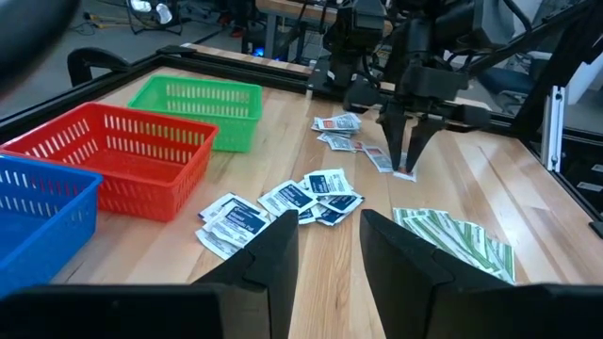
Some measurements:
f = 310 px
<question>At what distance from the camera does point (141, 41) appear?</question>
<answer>338.0 centimetres</answer>
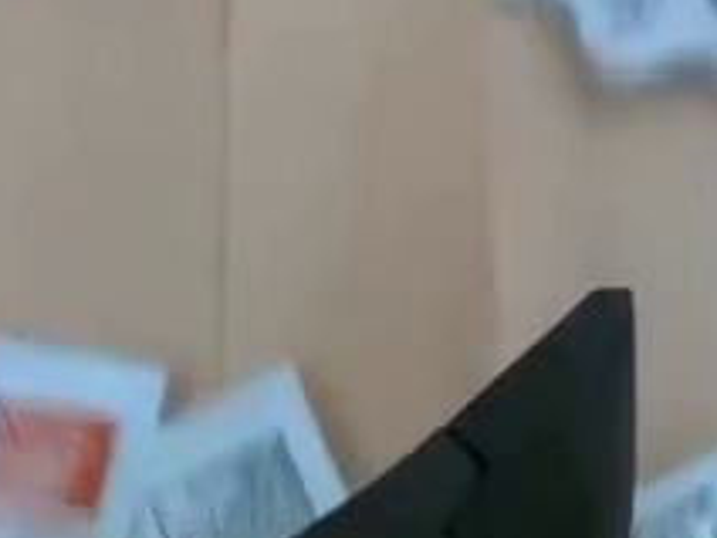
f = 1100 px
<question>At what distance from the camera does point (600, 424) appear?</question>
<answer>7.7 centimetres</answer>
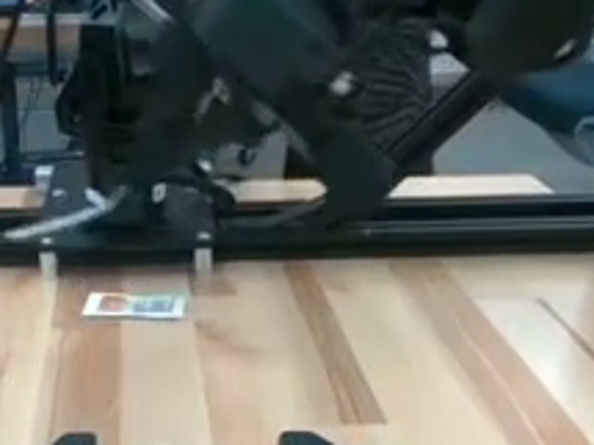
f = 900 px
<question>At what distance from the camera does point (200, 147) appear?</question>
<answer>43.8 centimetres</answer>
